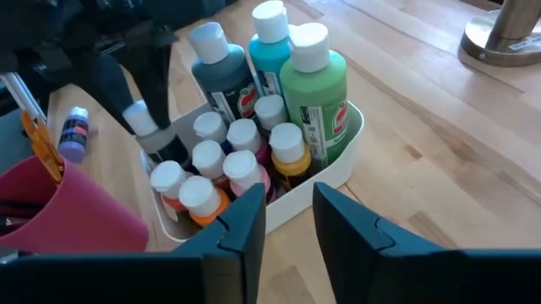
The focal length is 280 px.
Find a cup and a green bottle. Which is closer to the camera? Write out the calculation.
Cup: pixel (83, 224), depth ≈ 22.9 cm
Green bottle: pixel (313, 72), depth ≈ 19.4 cm
Depths: 19.4 < 22.9
Answer: green bottle
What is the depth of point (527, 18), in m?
0.32
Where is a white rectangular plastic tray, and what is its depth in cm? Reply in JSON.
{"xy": [288, 206], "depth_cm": 25.9}
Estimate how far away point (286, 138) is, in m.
0.22
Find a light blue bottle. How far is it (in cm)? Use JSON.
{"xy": [269, 51], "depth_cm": 22.7}
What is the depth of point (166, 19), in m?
0.18
